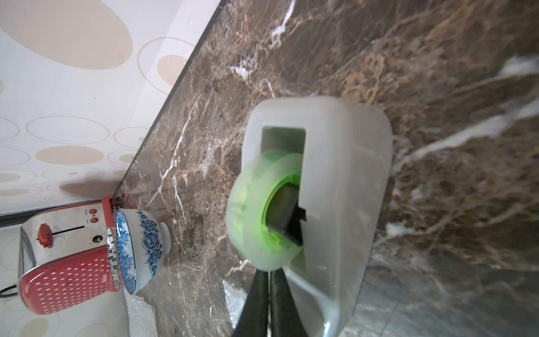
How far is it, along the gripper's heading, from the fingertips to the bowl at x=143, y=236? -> 124 mm
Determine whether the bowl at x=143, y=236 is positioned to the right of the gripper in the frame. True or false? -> false
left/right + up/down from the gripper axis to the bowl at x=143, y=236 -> left 171 mm, then down 103 mm
